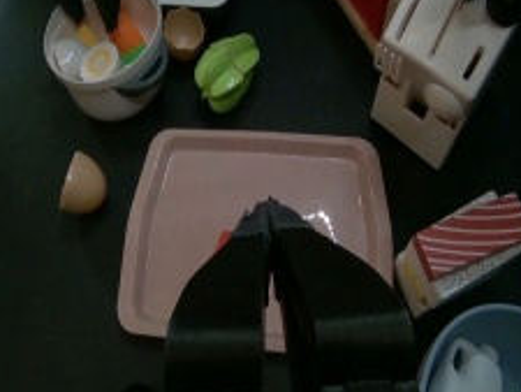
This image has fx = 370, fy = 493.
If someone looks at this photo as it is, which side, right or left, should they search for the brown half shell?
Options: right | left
left
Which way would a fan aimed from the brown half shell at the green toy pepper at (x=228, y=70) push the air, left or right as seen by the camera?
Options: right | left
right
